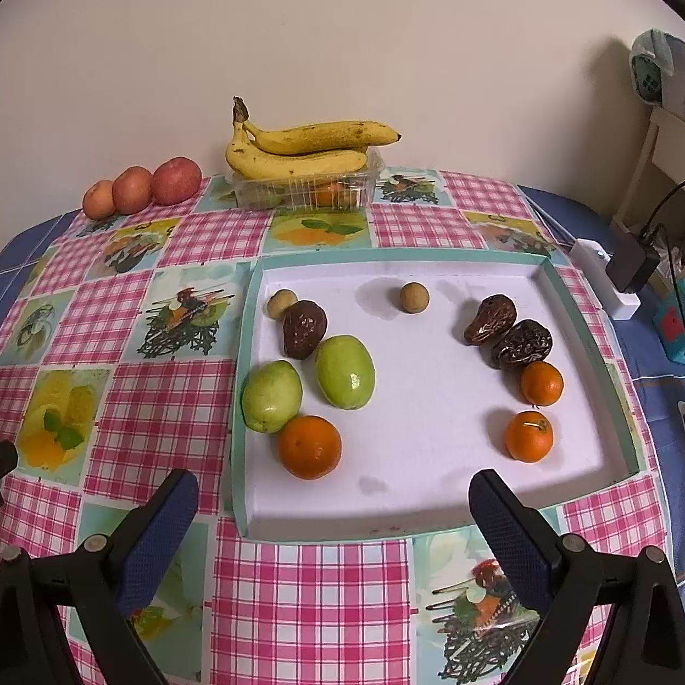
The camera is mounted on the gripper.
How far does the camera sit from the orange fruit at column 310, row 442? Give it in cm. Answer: It's roughly 19.4 cm from the lens.
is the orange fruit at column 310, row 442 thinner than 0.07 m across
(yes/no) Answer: yes
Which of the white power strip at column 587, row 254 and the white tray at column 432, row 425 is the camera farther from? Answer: The white power strip, it's more distant.
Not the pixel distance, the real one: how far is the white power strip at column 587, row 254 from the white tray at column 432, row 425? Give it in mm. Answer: approx 328 mm
